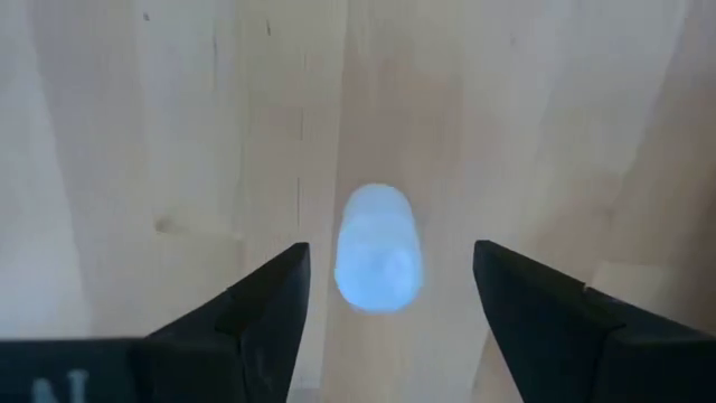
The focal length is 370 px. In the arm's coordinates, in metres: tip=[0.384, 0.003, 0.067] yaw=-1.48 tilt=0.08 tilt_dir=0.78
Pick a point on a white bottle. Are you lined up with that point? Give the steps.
White bottle: pixel (378, 246)
Going straight down, the gripper lands at: (389, 230)
Gap right in the image ≈ -0.003 m
Gap up in the image ≈ -0.004 m
Image right, in the arm's axes = (cos(yaw), sin(yaw)) = (cos(-1.48), sin(-1.48)) = (0.091, -0.996)
Image up, in the arm's axes = (-sin(yaw), cos(yaw)) = (0.996, 0.091)
Move = gap right · image right + gap up · image up = -0.003 · (0.091, -0.996) + (-0.004) · (0.996, 0.091) = (-0.004, 0.003) m
New position = tip + move = (0.384, 0.003) + (-0.004, 0.003) = (0.380, 0.006) m
Distance to move = √((-0.004)² + 0.003²) = 0.005 m
Lined up (within 0.02 m)? 0.005 < 0.02, so yes
